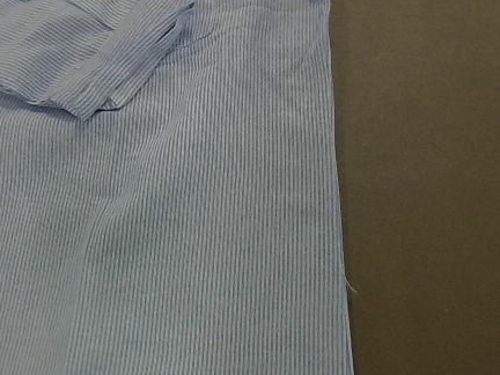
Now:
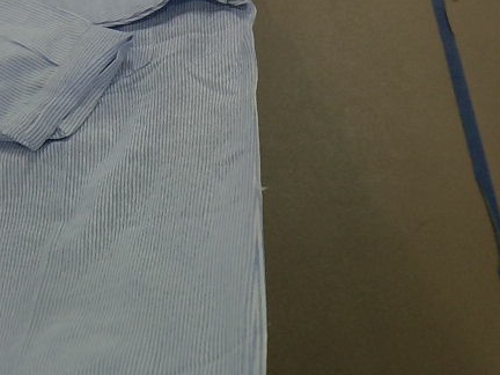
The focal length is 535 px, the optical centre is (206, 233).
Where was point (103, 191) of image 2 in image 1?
[152, 171]
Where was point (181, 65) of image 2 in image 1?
[244, 40]
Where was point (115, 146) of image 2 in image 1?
[167, 124]
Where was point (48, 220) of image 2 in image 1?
[93, 197]
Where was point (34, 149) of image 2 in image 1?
[82, 119]
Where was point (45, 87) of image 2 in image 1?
[99, 53]
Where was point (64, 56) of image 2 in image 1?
[120, 20]
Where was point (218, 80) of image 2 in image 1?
[282, 60]
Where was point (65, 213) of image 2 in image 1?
[111, 191]
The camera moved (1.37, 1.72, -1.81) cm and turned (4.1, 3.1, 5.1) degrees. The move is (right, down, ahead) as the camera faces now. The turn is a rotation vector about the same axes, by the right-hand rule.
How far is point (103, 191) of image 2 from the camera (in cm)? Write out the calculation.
Same point in image 1: (152, 171)
Lens distortion: small
Without the rotation = (152, 171) rotated by (-4.1, -3.1, -5.1) degrees = (119, 216)
Shift in y = 216 - 191 = 25 px
Pixels from centre = 216 - 233 = -17 px
Depth = (focal length * move down - pixels from centre * move ahead) / shift = (535 * 1.72 - (-17) * (-1.81)) / 25 = (920.2 - 30.77) / 25 = 889.43 / 25 = 35.6 cm
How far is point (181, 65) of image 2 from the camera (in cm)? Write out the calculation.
Same point in image 1: (244, 40)
Lens distortion: small
Without the rotation = (244, 40) rotated by (-4.1, -3.1, -5.1) degrees = (199, 81)
Shift in x = 199 - 181 = 18 px
Pixels from centre = 199 - 206 = -7 px
Depth = (focal length * move right - pixels from centre * move ahead) / shift = (535 * 1.37 - (-7) * (-1.81)) / 18 = (732.95 - 12.67) / 18 = 720.28 / 18 = 40.0 cm
